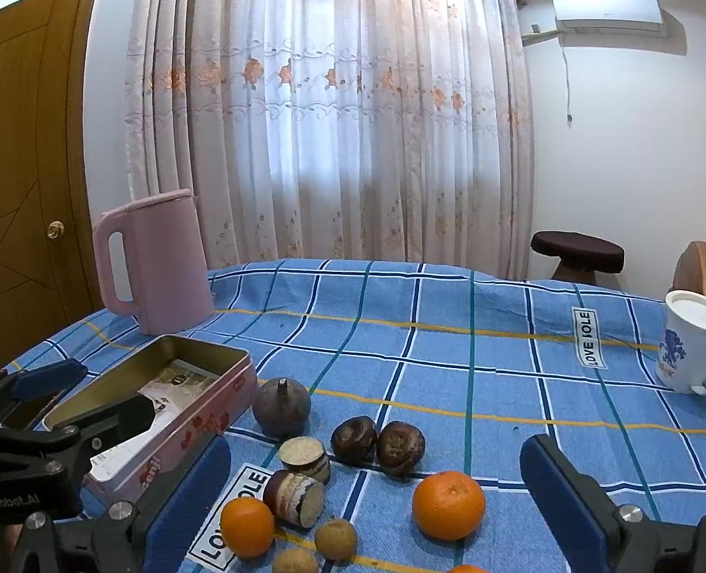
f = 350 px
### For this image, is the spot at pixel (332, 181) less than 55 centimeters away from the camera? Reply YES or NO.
NO

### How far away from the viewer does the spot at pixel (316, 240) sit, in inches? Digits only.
55.9

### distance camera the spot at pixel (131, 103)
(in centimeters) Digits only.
80.4

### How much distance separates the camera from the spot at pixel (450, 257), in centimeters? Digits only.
188.6

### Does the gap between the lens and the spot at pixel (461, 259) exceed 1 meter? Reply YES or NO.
YES

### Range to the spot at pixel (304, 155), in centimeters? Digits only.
131.2

